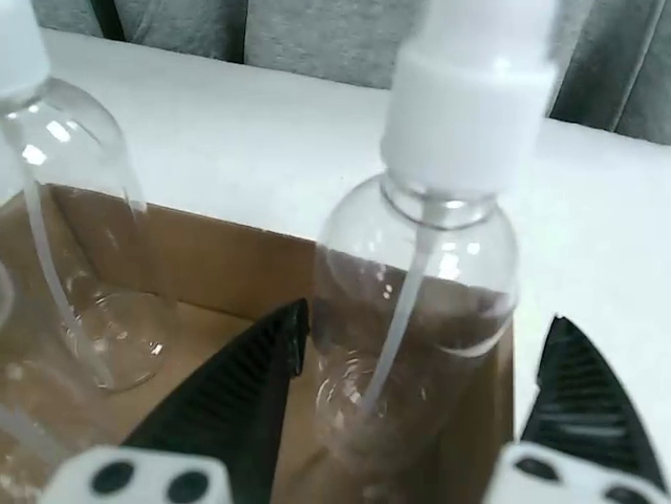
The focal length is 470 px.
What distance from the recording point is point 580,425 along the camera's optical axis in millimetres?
83

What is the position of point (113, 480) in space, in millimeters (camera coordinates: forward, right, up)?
(70, -34, -34)

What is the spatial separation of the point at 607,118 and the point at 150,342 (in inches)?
10.62

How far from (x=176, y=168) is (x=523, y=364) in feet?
0.597

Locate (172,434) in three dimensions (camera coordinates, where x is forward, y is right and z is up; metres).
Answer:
(0.082, -0.030, -0.031)

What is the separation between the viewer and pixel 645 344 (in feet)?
0.641

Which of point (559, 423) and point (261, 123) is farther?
point (261, 123)

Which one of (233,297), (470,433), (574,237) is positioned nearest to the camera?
(470,433)

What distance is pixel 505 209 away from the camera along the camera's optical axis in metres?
0.238

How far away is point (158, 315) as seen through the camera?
17.0cm

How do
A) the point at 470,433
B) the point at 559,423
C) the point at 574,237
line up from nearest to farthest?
the point at 559,423
the point at 470,433
the point at 574,237

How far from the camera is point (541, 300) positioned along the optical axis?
204mm

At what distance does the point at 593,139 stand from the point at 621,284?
4.31 inches

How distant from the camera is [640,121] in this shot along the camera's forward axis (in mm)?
267

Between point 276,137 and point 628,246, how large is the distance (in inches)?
7.36

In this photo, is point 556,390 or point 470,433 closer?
point 556,390

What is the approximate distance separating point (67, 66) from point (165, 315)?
0.642 feet

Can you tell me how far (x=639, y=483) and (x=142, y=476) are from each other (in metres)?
0.073

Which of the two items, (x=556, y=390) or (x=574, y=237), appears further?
(x=574, y=237)

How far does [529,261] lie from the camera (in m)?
0.218

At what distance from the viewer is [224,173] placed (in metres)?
0.235

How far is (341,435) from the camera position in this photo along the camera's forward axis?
6.15 inches

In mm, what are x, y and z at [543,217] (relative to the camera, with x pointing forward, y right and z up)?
(237, 99, 17)
